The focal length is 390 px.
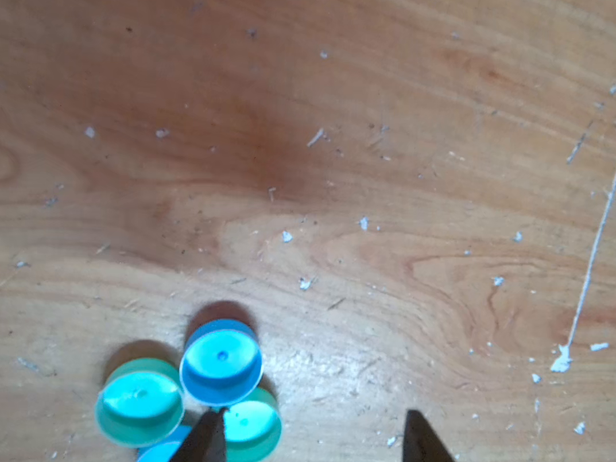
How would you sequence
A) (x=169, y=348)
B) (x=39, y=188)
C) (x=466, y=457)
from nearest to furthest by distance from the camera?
(x=39, y=188), (x=169, y=348), (x=466, y=457)

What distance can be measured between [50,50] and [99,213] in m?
0.04

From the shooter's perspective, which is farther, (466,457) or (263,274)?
(466,457)

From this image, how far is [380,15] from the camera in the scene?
0.11m

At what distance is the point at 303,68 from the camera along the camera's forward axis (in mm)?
113

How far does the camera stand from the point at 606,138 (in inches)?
5.82

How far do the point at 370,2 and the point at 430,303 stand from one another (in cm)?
10.2

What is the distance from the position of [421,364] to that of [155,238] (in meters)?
0.11

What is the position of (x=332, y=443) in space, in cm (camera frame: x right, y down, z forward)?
(1.0, 8.0, 15.9)

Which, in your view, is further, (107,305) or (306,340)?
(306,340)

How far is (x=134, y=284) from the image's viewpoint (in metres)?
0.12

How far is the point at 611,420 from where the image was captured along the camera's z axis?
20.0cm

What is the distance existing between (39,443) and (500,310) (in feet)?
0.57

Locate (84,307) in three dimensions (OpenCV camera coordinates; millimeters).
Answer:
(-68, 22, 119)

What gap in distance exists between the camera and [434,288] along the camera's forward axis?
149 mm

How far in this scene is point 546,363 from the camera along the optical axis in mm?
176

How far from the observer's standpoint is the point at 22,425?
125 mm

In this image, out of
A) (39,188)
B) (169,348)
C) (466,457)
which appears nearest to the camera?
(39,188)

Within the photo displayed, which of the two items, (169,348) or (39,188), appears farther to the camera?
(169,348)

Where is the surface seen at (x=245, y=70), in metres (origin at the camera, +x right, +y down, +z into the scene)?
(-0.018, -0.044, 0.110)

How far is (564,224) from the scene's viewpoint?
0.15m

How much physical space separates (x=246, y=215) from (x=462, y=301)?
0.301 ft

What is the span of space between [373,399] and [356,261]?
0.06 m
